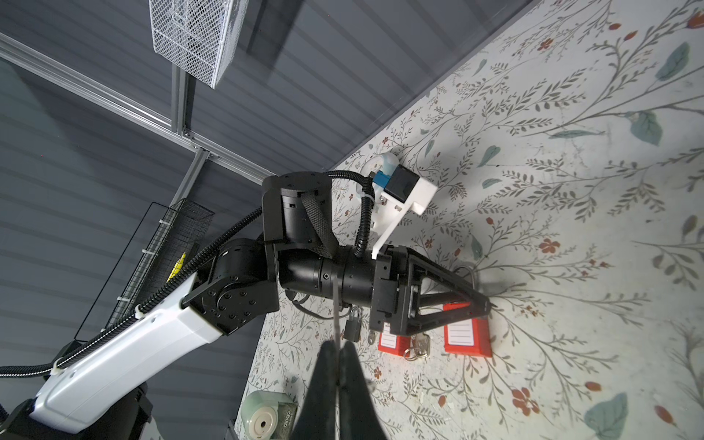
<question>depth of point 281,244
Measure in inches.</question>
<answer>The camera sees point 281,244 at a depth of 9.4 in.</answer>
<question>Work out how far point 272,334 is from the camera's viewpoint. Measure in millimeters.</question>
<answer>Measured from the camera, point 272,334 is 696 mm away.</answer>
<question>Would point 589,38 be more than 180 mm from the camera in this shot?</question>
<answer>yep</answer>
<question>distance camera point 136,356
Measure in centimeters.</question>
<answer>Point 136,356 lies at roughly 23.7 cm from the camera.</answer>
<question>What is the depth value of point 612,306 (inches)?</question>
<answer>The depth of point 612,306 is 7.2 in.</answer>
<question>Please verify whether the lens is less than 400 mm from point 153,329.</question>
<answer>yep</answer>
